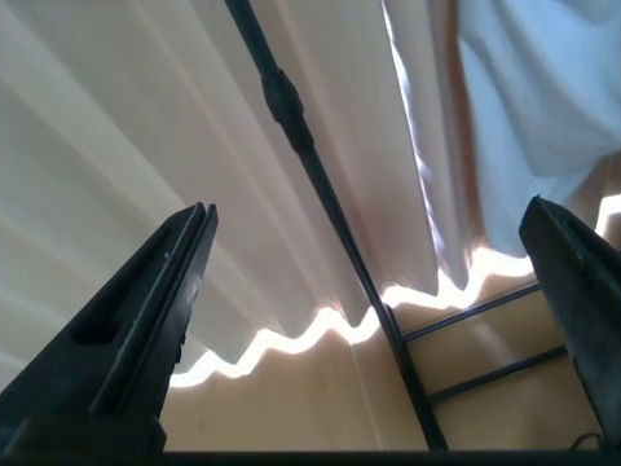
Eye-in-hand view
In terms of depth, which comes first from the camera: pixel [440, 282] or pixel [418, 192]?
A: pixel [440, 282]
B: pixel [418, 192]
B
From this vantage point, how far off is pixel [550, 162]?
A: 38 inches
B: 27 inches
B
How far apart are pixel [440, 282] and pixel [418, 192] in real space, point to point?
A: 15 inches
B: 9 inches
A
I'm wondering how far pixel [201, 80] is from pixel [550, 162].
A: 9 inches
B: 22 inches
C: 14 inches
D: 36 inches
B
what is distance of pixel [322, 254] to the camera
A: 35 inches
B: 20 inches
A
